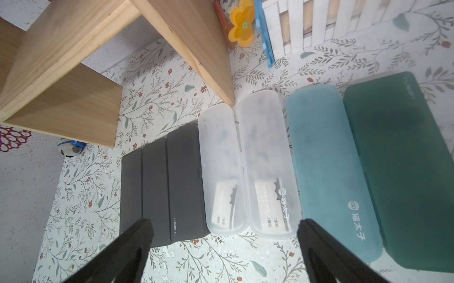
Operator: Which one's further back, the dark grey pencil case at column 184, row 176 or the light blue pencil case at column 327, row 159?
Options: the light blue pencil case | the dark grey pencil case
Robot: the dark grey pencil case
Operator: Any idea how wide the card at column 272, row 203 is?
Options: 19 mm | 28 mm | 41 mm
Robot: 41 mm
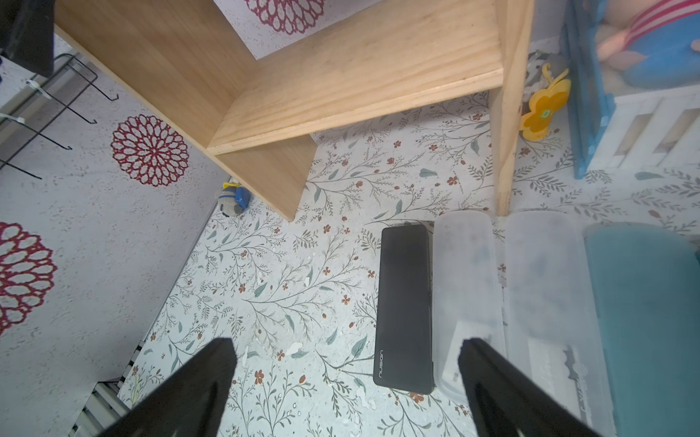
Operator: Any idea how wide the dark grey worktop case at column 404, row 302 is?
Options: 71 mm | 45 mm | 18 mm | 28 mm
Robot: 71 mm
